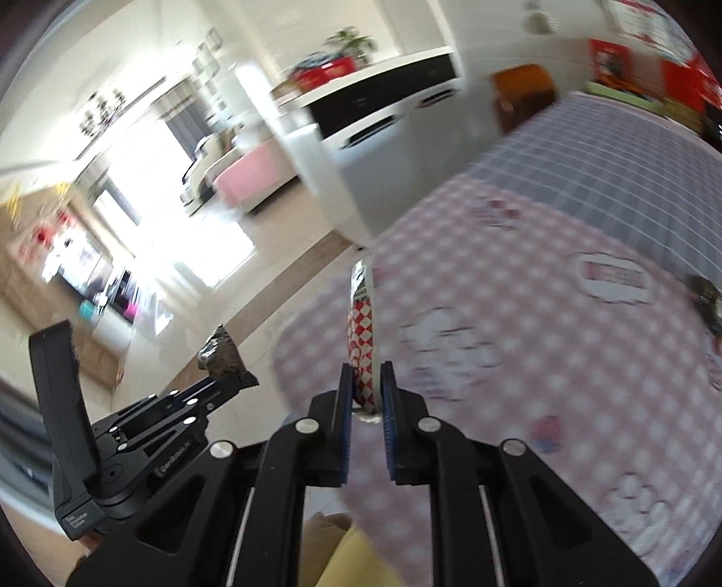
**Kindly provide the distance between the dark wrapper @ <221, 356> and the point at <501, 281>.
A) 16 inches
B) 10 inches
C) 26 inches**
B)

**How far does the pink checked tablecloth @ <541, 361> lie from the point of view of this shot?
A) 7 inches
B) 17 inches
C) 11 inches**
A)

**Tell me how far into the scene the red-and-white checked wrapper @ <361, 325> sits, measured from the camera.
A) 3 inches
B) 5 inches**
B)

**Taking 20 inches as the threshold, is the dark wrapper @ <221, 356> beyond it from the camera?
A) No
B) Yes**
A)

**When you look at this photo, can you tell me which of the two, the point at <479, 128> or the point at <501, 281>, is positioned farther away from the camera that took it?
A) the point at <479, 128>
B) the point at <501, 281>**
A)

